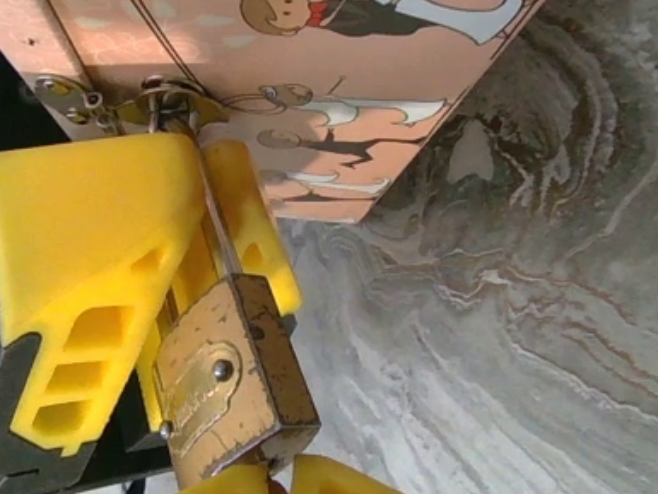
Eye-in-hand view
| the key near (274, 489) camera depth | 0.082 m |
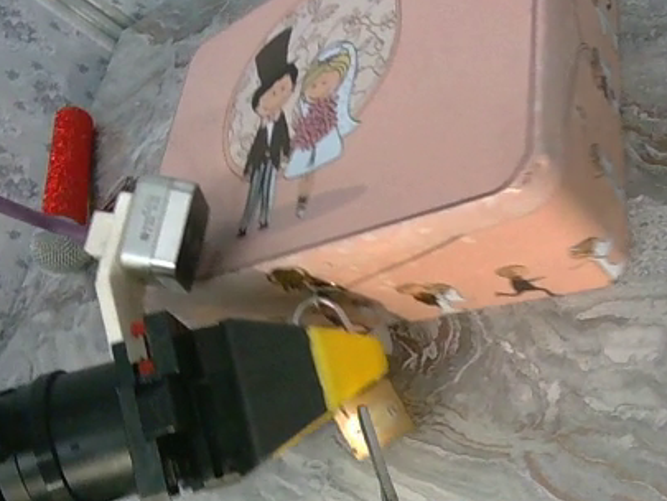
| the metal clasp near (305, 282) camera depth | 0.285 m |
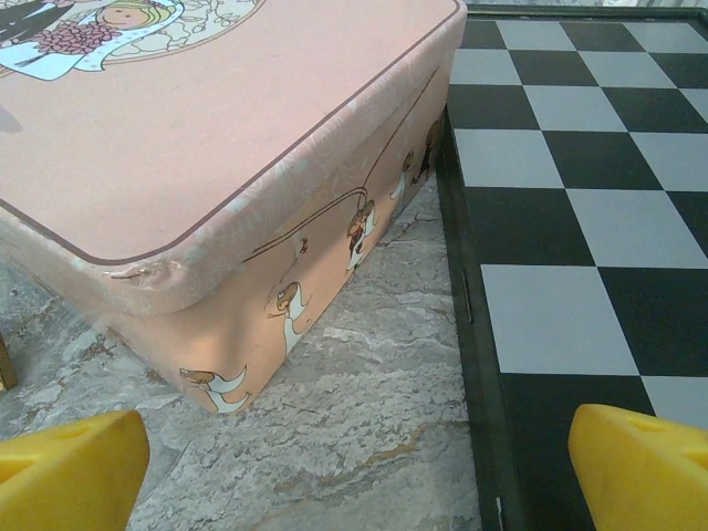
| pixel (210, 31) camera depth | 0.159 m |
